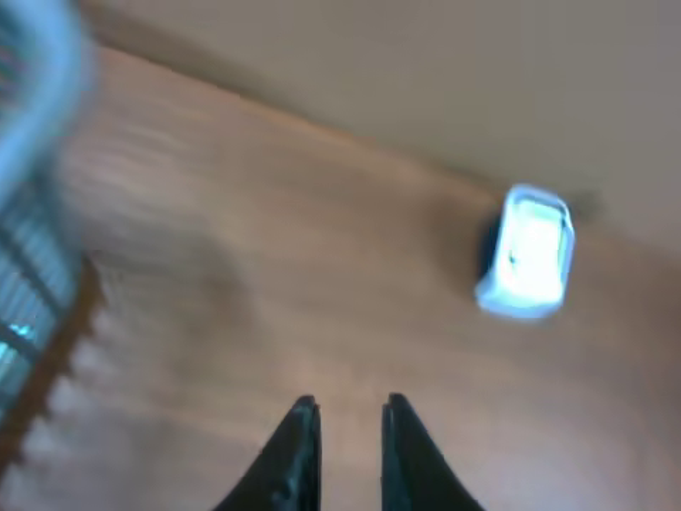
pixel (372, 477) compared to pixel (519, 152), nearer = pixel (372, 477)
deeper object, pixel (162, 470) vs pixel (653, 389) = pixel (653, 389)
pixel (556, 342) or pixel (285, 314) farther away = pixel (556, 342)
Euclidean distance pixel (372, 477) to pixel (556, 342) (mm) = 289
measured depth of pixel (135, 138) (mm) = 507
